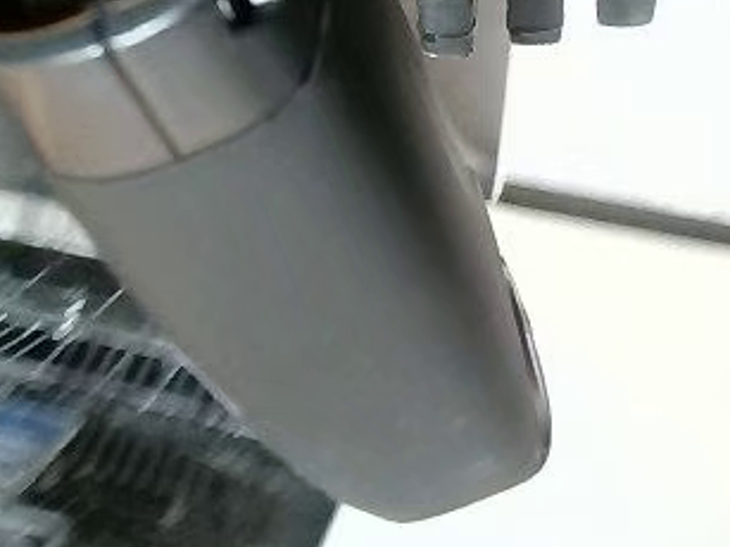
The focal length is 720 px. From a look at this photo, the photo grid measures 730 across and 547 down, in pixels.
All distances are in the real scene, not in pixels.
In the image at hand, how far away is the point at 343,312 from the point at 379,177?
12 mm

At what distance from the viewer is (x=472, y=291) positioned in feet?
0.21

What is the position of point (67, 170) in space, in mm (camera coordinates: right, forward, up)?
(-19, 51, 7)

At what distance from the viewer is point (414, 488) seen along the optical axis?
7.9 centimetres

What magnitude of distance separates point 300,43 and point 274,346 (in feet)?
0.09

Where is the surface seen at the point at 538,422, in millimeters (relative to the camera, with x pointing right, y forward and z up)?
(20, 82, -17)

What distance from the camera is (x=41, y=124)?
48 millimetres

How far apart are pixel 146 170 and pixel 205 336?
0.02 metres

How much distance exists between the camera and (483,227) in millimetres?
66

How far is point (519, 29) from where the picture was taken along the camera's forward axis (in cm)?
14.4

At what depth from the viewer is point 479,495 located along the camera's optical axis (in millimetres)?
83

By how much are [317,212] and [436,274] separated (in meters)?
0.01

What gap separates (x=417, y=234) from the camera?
57 mm

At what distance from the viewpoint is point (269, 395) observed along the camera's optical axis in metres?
0.07

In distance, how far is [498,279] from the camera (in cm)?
6.8

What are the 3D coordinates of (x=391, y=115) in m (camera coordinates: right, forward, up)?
(0.002, 0.052, 0.011)
